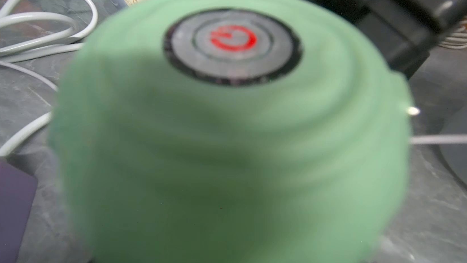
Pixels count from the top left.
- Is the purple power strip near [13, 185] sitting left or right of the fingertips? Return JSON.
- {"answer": "left"}
